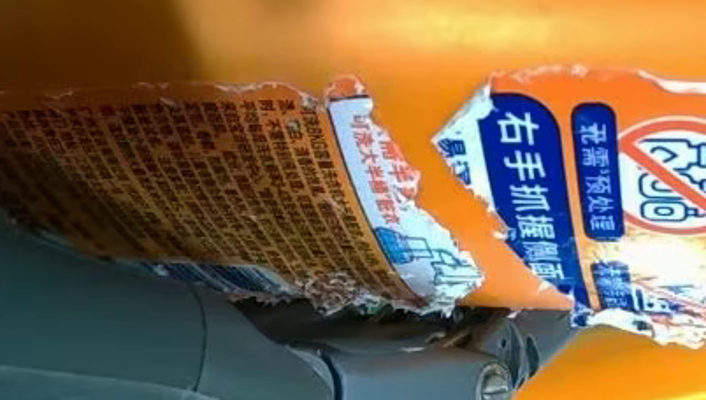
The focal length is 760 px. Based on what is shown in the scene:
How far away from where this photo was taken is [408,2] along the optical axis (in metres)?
0.086

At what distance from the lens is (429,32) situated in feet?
0.279

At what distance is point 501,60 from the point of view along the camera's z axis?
0.273 feet

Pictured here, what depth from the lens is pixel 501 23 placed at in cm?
8.2

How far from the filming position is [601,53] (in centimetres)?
7.9
